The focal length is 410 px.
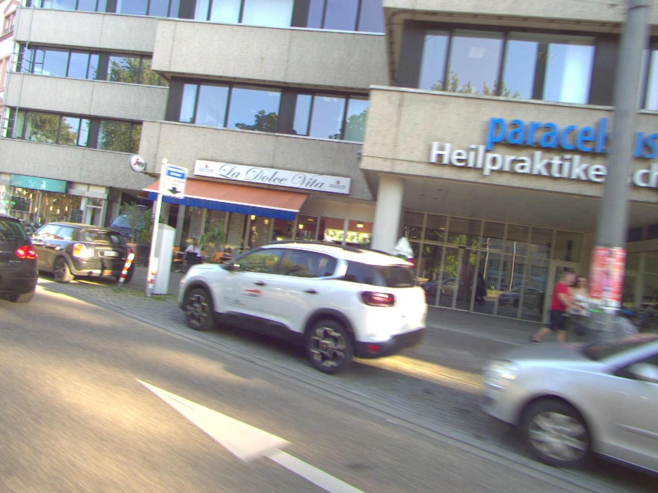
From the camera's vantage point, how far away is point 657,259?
43.9 ft

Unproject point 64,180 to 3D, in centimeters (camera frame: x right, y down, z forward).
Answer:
(-1563, -376, 2523)

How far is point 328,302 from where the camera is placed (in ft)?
17.9

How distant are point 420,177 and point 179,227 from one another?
11.3m

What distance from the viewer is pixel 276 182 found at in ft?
50.1

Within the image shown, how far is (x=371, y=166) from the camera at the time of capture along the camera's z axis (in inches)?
393

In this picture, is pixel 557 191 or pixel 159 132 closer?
pixel 557 191

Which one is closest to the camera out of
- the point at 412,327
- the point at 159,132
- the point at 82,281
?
the point at 412,327

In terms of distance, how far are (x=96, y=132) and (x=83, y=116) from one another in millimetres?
1007

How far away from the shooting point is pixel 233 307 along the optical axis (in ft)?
21.3

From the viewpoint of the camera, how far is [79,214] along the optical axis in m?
25.4

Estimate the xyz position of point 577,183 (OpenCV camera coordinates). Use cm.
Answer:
(571, -140, 904)

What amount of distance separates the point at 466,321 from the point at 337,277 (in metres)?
7.85

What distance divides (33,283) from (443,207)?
10993 mm

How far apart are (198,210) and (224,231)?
152 centimetres

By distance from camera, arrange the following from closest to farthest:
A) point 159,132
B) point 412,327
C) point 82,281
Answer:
1. point 412,327
2. point 82,281
3. point 159,132

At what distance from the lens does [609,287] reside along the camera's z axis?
6424 millimetres

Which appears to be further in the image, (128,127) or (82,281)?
(128,127)

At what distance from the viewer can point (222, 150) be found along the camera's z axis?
52.1 feet

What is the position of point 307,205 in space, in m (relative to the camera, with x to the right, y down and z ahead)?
(-0.85, -1.59, 16.46)

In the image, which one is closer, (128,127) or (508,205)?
(508,205)

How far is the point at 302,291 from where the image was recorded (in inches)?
227

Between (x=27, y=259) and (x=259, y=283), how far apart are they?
12.1 feet
